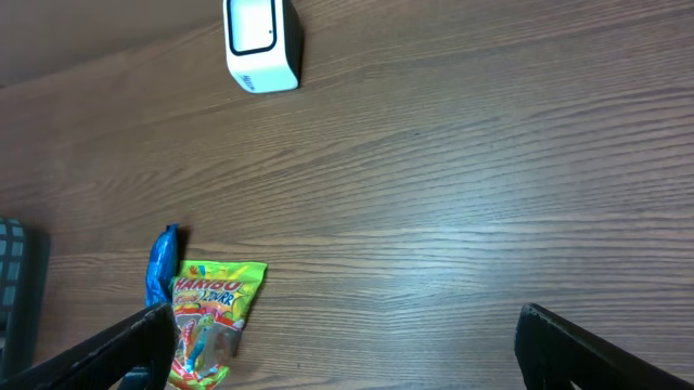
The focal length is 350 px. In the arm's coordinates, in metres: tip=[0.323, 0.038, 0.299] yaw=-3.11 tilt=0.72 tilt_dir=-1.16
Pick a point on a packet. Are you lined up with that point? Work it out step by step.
Packet: at (215, 286)
Going straight down, the gripper lands at: (432, 288)
Error right in the image ≈ -0.257 m
Error up in the image ≈ -0.001 m
Image right, in the arm's axes = (cos(yaw), sin(yaw)) = (cos(-3.11), sin(-3.11)) = (-1.000, -0.032)
Image up, in the arm's axes = (-sin(yaw), cos(yaw)) = (0.032, -1.000)
Move = error right · image right + error up · image up = -0.257 · (-1.000, -0.032) + (-0.001) · (0.032, -1.000) = (0.257, 0.009) m
Goal = tip + move = (0.323, 0.038) + (0.257, 0.009) = (0.580, 0.047) m
Distance to move = √(0.257² + 0.009²) = 0.257 m
Lined up (within 0.02 m)? 0.257 ≥ 0.02, so no
